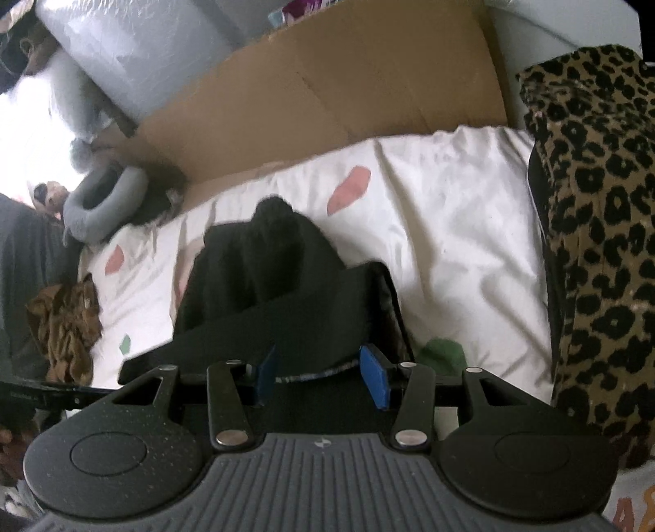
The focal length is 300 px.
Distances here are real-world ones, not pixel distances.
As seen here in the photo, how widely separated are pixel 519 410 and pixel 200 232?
521 millimetres

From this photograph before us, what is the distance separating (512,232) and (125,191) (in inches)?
30.80

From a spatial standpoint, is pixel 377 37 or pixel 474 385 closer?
pixel 474 385

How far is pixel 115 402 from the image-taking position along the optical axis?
6.2cm

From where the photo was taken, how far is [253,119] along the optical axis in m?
0.452

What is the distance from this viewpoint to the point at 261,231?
1.041 ft

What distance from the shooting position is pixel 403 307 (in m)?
0.239

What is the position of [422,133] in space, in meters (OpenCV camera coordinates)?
(0.126, -0.191, 0.355)

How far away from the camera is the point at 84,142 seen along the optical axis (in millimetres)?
589

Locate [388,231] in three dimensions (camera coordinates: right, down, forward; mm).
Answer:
(60, -47, 288)

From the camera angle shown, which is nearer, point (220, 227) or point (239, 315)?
point (239, 315)

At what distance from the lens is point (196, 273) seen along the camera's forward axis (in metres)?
0.357

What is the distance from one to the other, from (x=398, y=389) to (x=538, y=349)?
14.8 centimetres

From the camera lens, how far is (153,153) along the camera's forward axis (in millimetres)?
643

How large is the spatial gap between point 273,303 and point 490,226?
200 millimetres

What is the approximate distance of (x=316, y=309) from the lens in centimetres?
23.3

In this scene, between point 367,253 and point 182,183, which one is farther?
point 182,183
